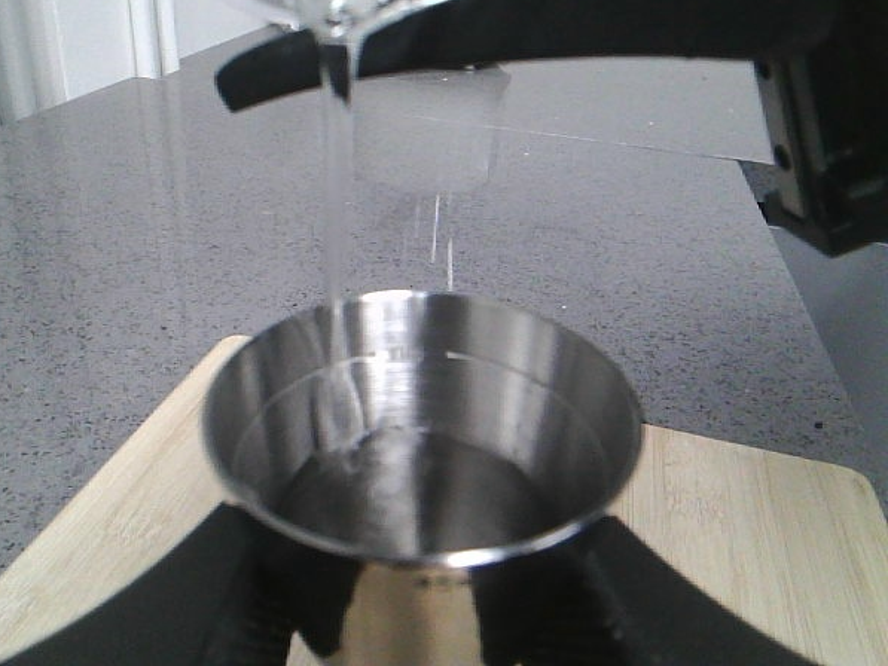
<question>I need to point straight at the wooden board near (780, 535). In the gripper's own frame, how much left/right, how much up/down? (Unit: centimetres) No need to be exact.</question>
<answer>It's 13 cm right and 10 cm down.</answer>
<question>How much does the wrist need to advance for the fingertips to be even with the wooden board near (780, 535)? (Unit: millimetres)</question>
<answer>114 mm in the pointing direction.</answer>
